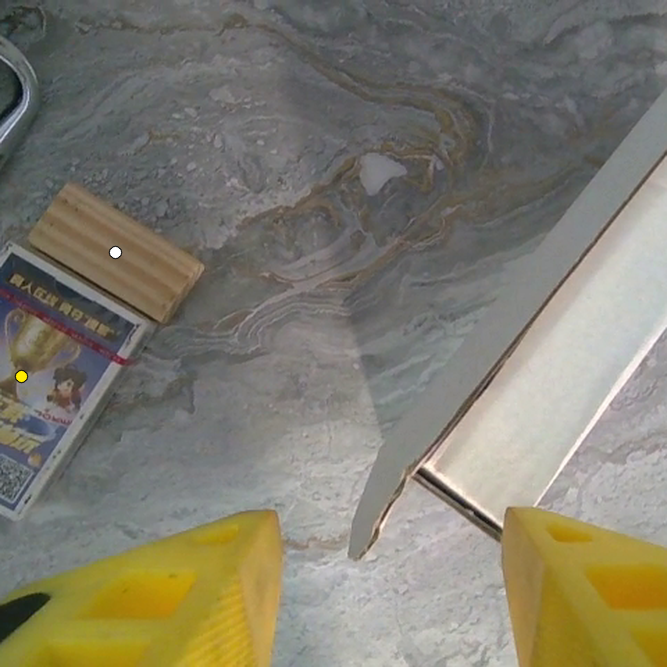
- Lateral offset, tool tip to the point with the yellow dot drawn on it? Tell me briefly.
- Estimate: 0.14 meters to the left.
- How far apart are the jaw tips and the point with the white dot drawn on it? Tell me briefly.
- Something like 0.18 meters.
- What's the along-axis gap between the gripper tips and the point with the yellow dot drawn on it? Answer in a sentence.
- The point with the yellow dot drawn on it: 0.11 meters.
